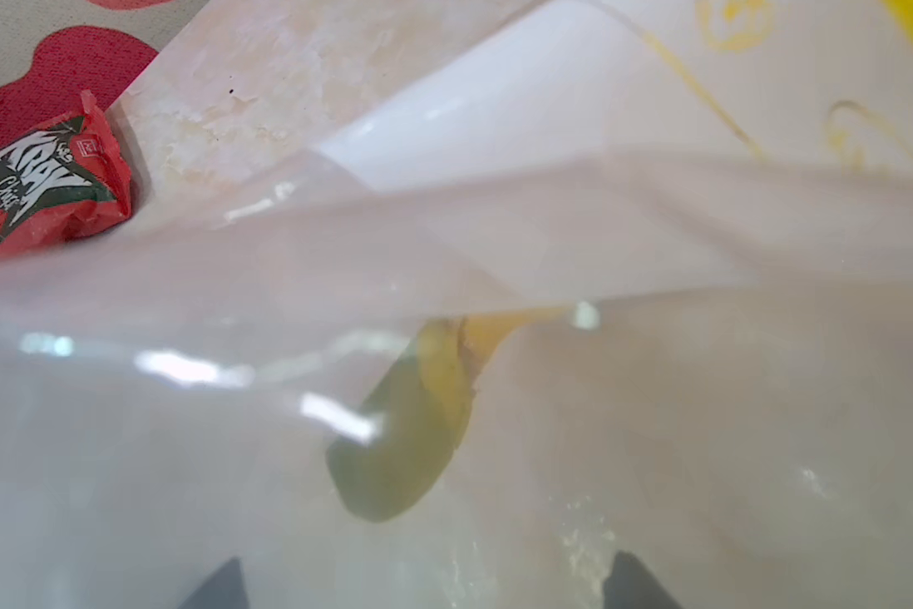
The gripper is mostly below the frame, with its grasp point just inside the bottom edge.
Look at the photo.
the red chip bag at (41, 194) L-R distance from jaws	left 24.9 centimeters
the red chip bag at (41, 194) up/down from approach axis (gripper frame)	down 3.2 centimeters
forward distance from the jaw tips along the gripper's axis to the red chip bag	28.2 centimeters
